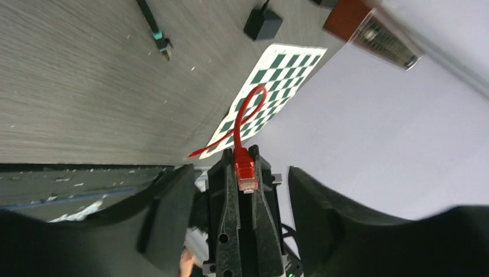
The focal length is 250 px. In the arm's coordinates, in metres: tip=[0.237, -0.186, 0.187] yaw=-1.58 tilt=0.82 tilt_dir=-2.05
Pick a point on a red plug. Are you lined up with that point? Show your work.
Red plug: at (247, 178)
Where the gripper would land, going straight down: (85, 11)
Gap right in the image ≈ 0.003 m
Gap up in the image ≈ -0.024 m
Image right, in the arm's axes = (cos(yaw), sin(yaw)) = (cos(-1.58), sin(-1.58)) = (-0.009, -1.000)
Image up, in the arm's axes = (-sin(yaw), cos(yaw)) = (1.000, -0.009)
Move = gap right * image right + gap up * image up = 0.003 * (-0.009, -1.000) + (-0.024) * (1.000, -0.009) = (-0.024, -0.003) m
Target = tip + move = (0.237, -0.186) + (-0.024, -0.003) = (0.213, -0.189) m
Length of the move = sqrt((-0.024)^2 + (-0.003)^2) = 0.024 m
Lined up (within 0.02 m)? 0.024 >= 0.02, so no
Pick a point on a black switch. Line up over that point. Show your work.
Black switch: at (263, 22)
Where the gripper would land, going straight down: (85, 11)
Gap right in the image ≈ 0.180 m
Gap up in the image ≈ -0.111 m
Image right, in the arm's axes = (cos(yaw), sin(yaw)) = (cos(-1.58), sin(-1.58)) = (-0.009, -1.000)
Image up, in the arm's axes = (-sin(yaw), cos(yaw)) = (1.000, -0.009)
Move = gap right * image right + gap up * image up = 0.180 * (-0.009, -1.000) + (-0.111) * (1.000, -0.009) = (-0.113, -0.179) m
Target = tip + move = (0.237, -0.186) + (-0.113, -0.179) = (0.124, -0.365) m
Length of the move = sqrt((-0.113)^2 + (-0.179)^2) = 0.212 m
Lined up before the move (within 0.02 m)? 0.212 >= 0.02, so no
